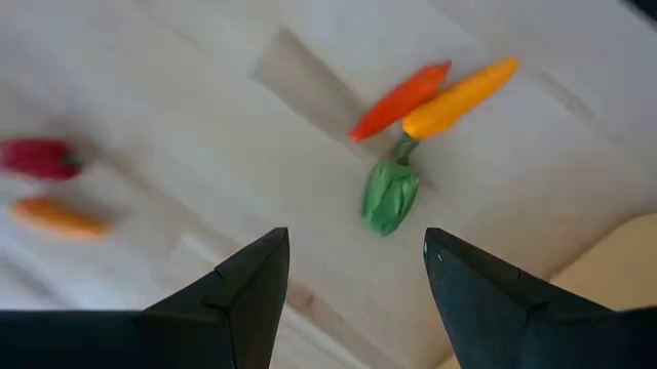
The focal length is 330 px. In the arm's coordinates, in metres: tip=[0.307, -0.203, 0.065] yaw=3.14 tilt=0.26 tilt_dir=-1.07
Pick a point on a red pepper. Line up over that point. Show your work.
Red pepper: at (39, 158)
Spot straight below the gripper: (366, 207)
Error right in the picture ≈ -0.178 m
Error up in the picture ≈ 0.028 m
Picture right, in the arm's axes = (cos(yaw), sin(yaw)) = (cos(3.14), sin(3.14)) = (-1.000, 0.002)
Picture up, in the arm's axes = (-sin(yaw), cos(yaw)) = (-0.002, -1.000)
Move = error right * picture right + error up * picture up = -0.178 * (-1.000, 0.002) + 0.028 * (-0.002, -1.000) = (0.178, -0.028) m
Target = tip + move = (0.307, -0.203) + (0.178, -0.028) = (0.485, -0.231) m
Length of the move = sqrt(0.178^2 + (-0.028)^2) = 0.180 m
Lined up before the move (within 0.02 m)? 0.180 >= 0.02, so no
